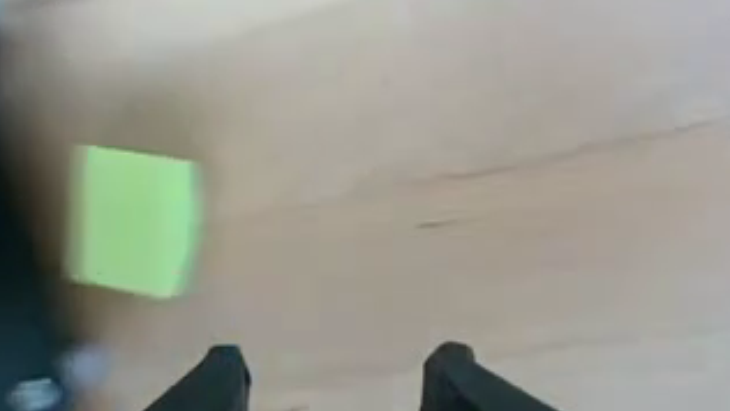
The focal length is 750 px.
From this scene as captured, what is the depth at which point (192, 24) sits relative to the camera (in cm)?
18.3

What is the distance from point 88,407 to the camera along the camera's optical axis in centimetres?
21.3

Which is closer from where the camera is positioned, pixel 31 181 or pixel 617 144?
pixel 617 144

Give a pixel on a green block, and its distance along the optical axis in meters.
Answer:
(135, 218), 0.183 meters

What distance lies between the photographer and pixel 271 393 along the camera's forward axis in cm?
19.8

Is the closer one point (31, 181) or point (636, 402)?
point (636, 402)

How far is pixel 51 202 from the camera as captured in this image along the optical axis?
0.20 metres

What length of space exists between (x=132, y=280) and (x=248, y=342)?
35 mm

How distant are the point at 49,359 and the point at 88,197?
0.158 feet

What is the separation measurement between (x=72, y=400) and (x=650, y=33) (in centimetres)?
17.0

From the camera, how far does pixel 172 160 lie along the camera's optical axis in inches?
7.03

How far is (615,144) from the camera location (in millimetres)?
169

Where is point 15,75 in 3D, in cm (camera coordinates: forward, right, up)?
(19.5, -9.6, 3.6)

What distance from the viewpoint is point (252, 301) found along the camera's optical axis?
0.636ft

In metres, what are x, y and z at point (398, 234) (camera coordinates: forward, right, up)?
(0.182, 0.007, -0.007)

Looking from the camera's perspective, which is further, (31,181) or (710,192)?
(31,181)

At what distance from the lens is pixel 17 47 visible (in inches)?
7.63

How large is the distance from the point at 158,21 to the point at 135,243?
56 millimetres
